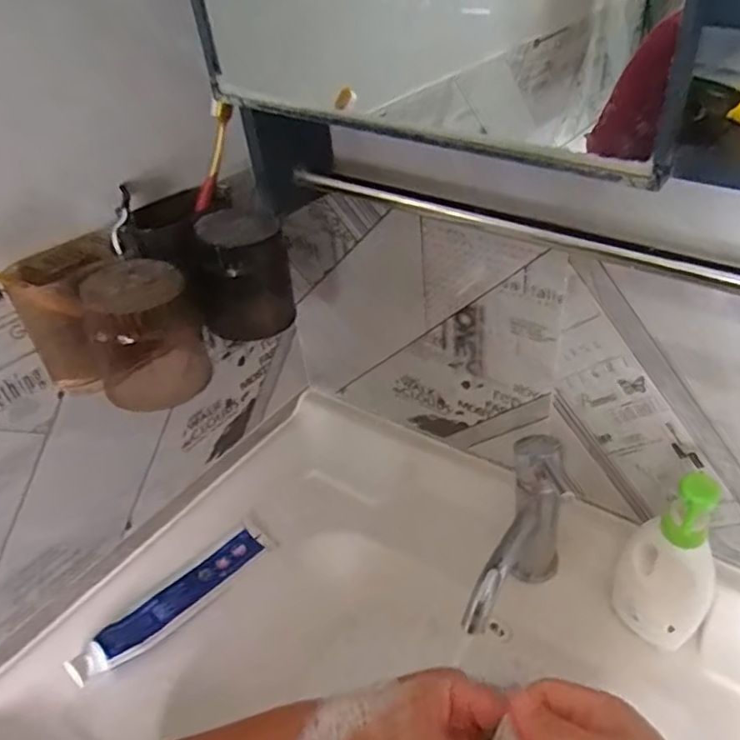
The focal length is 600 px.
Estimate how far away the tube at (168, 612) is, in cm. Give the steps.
Edges: (72, 679), (265, 535)
True size ≈ 24.6 cm
Size in pixels = √((265 − 72)² + (679 − 535)²) = 241 px
Depth = focal length × true size / size in pixels = 600 × 24.6 / 241 = 61.2 cm
